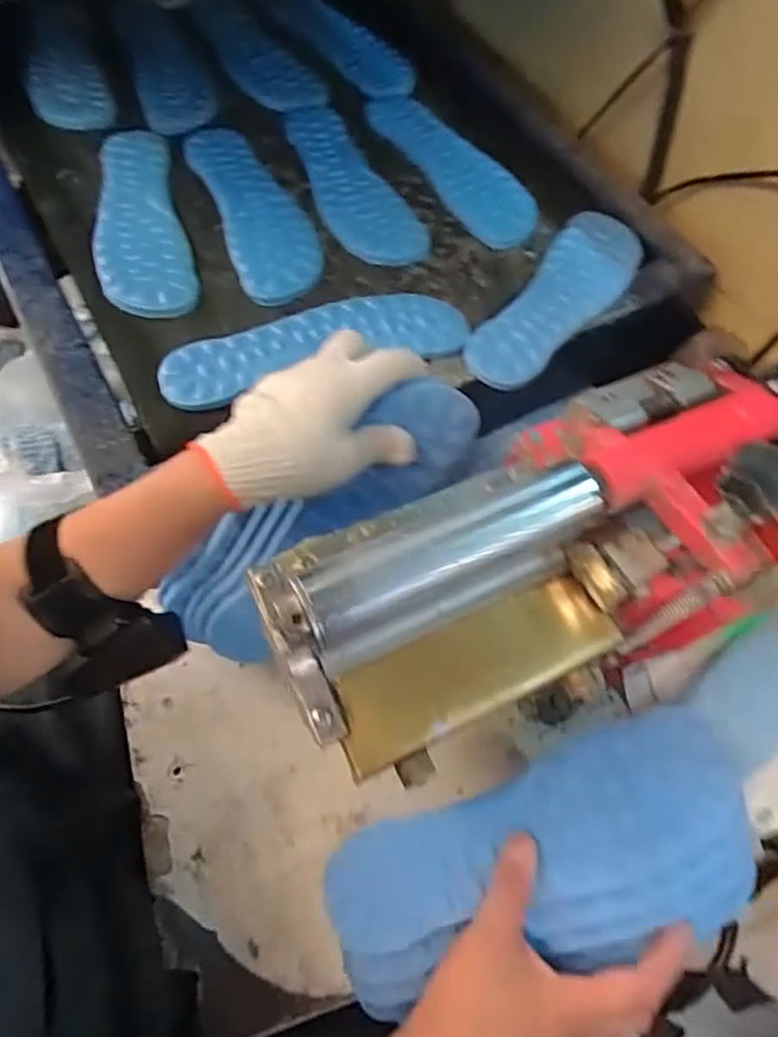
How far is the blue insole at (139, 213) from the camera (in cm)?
60.0
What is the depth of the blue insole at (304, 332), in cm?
54.0
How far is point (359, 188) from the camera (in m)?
0.64
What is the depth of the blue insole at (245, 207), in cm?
62.1
